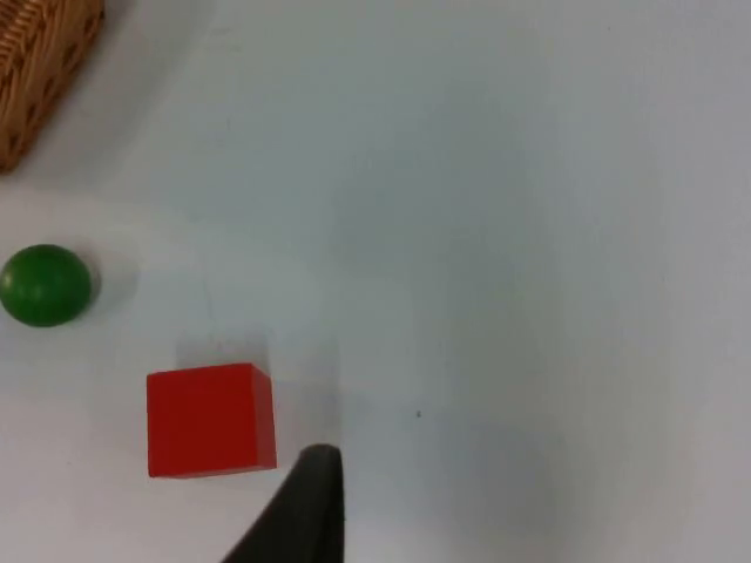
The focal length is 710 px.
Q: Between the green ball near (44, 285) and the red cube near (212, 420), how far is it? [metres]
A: Approximately 0.118 meters
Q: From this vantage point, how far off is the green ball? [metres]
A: Approximately 0.366 meters
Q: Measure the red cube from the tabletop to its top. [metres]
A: Approximately 0.051 meters
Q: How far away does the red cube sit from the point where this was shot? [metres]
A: Approximately 0.329 meters
